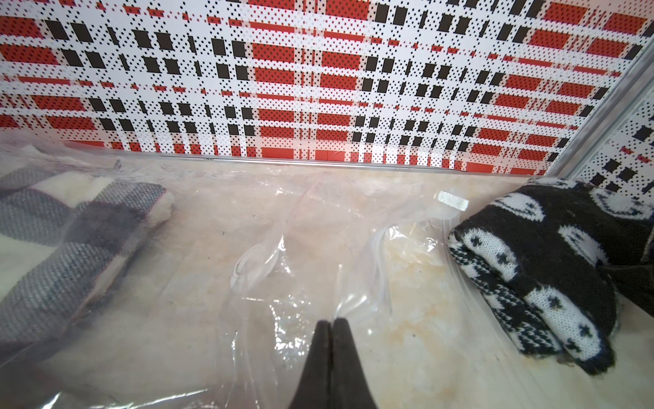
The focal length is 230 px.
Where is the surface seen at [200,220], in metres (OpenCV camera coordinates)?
(-0.185, 0.024, 0.328)

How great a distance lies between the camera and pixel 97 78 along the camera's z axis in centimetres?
38.0

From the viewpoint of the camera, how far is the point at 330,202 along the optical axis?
1.264 feet

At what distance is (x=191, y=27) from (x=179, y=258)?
0.32m

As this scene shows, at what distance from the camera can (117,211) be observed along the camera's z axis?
256mm

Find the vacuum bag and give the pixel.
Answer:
[283,247]

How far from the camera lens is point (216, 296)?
0.826 ft

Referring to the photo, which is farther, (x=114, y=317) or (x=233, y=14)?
(x=233, y=14)

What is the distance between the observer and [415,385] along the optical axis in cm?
21.3

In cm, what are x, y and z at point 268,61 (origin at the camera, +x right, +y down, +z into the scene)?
(-10.5, -22.6, 39.2)

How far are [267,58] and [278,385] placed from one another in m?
0.43

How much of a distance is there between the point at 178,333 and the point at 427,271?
29.3cm

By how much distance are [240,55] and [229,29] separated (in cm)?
3.4

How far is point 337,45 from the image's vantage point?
387 mm

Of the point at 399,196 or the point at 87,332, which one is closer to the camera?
the point at 87,332

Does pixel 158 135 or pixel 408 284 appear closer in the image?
pixel 408 284

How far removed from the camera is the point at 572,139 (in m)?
0.52

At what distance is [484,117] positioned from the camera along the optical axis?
491 mm
